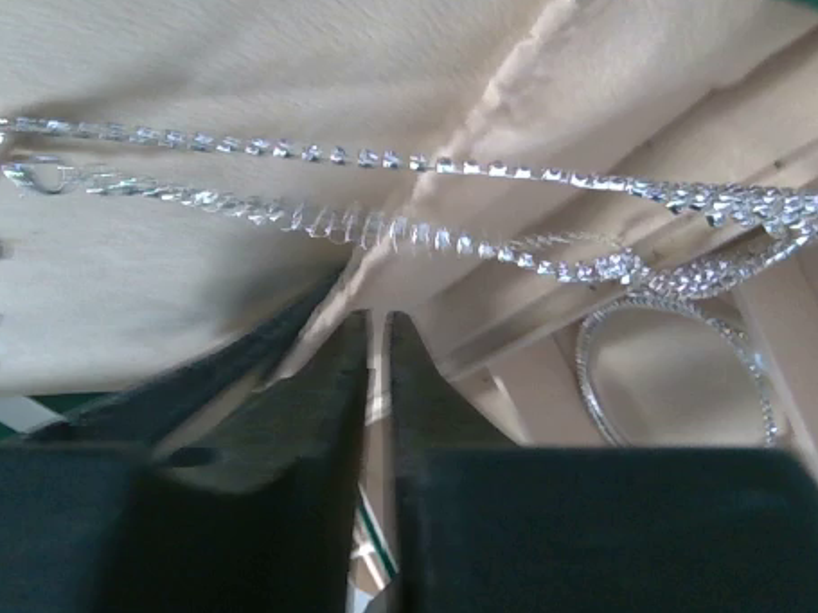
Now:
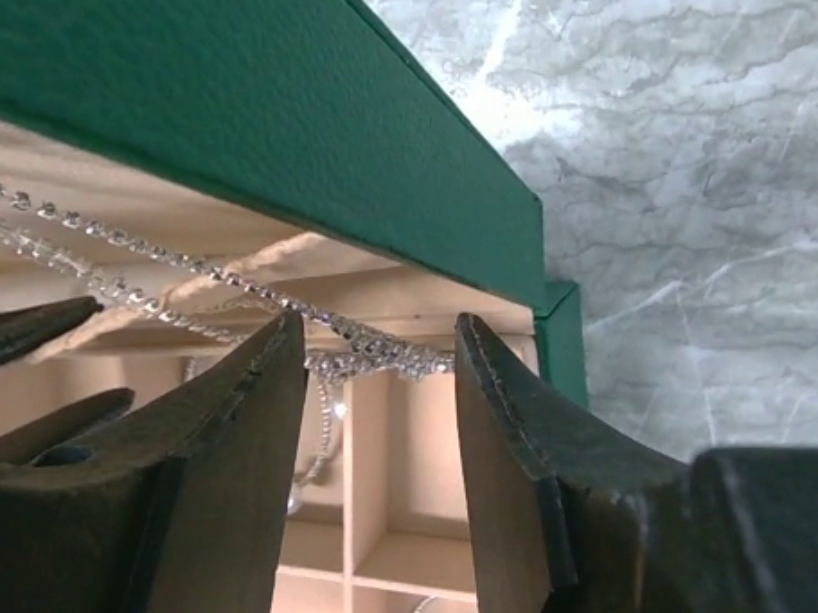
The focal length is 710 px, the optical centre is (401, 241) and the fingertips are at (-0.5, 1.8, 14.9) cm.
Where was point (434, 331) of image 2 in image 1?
[814, 172]
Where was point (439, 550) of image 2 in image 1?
out of view
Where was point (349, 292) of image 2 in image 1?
[663, 163]
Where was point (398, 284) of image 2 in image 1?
[724, 127]
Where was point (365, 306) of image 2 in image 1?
[696, 176]
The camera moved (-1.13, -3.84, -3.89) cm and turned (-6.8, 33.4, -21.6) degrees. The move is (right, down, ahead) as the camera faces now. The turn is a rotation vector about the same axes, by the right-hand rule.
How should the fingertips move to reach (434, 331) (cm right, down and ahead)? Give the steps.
Match in image 1: (814, 172)
Lens distortion: small
Corrected for the turn = (814, 172) rotated by (6.8, -33.4, 21.6) degrees = (382, 166)
Disparity in y = 166 - 331 = -165 px
Pixels from centre = 166 - 241 = -75 px
Depth = (focal length · move down - pixels from centre · move ahead) / disparity = (710 · (-3.84) - (-75) · (-3.89)) / (-165) = (-2726.4 - 291.75) / (-165) = -3018.15 / (-165) = 18.3 cm
Right of the camera = (x - centre x) · depth / focal length = (434 - 401) · 18.3 / 710 = 0.9 cm
Down from the camera = (y - centre y) · depth / focal length = (331 - 241) · 18.3 / 710 = 2.3 cm
Offset = (right, down, depth) - fingertips = (0.9, 2.3, 18.3) - (-0.5, 1.8, 14.9) = (1.4, 0.5, 3.4) cm
Would the fingertips close on that exact spot? no
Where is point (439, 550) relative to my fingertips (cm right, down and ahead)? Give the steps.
Match in image 1: out of view, so can't triangulate
Depth ≈ 23.8 cm
Right of the camera = (x - centre x) · depth / focal length = (439 - 401) · 23.8 / 710 = 1.3 cm
Down from the camera = (y - centre y) · depth / focal length = (550 - 241) · 23.8 / 710 = 10.4 cm
Offset = (right, down, depth) - fingertips = (1.3, 10.4, 23.8) - (-0.5, 1.8, 14.9) = (1.8, 8.6, 8.9) cm
Would the fingertips close on that exact spot? no
